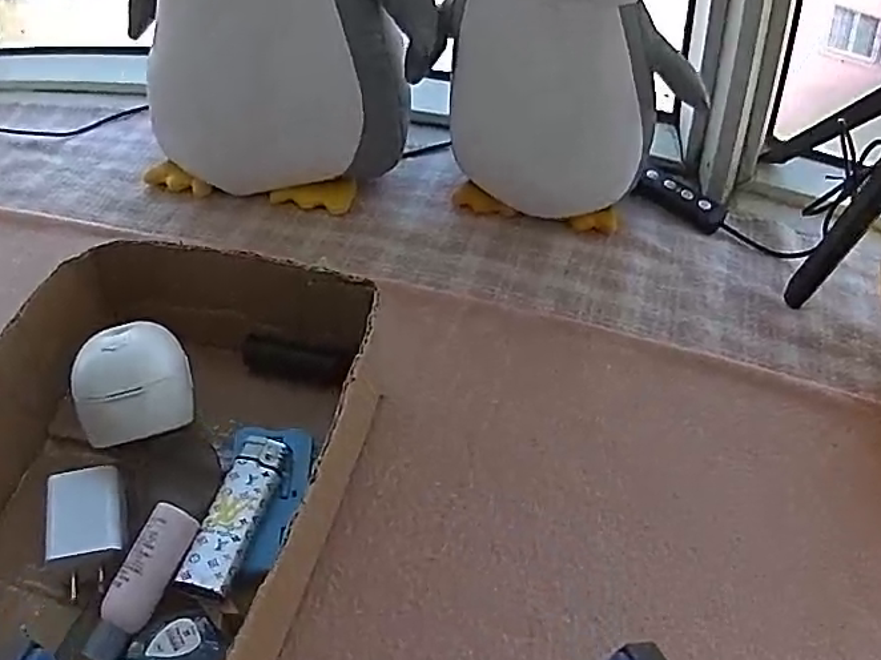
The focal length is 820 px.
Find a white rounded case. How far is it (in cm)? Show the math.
Position in the image: (131, 386)
Endpoints: (71, 397), (190, 369)
Size in the image = √((190 − 71)² + (397 − 369)²) = 122 px
Actual size ≈ 5.4 cm
Distance = focal length × actual size ÷ size in the image = 820 × 5.4 ÷ 122 = 36.3 cm
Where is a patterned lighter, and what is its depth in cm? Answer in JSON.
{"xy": [237, 519], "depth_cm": 33.9}
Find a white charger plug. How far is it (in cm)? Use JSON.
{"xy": [87, 512], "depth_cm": 34.7}
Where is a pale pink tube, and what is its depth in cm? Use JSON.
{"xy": [151, 566], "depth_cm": 32.2}
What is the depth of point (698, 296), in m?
0.438
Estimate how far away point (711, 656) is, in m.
0.305
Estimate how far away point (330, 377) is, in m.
0.402
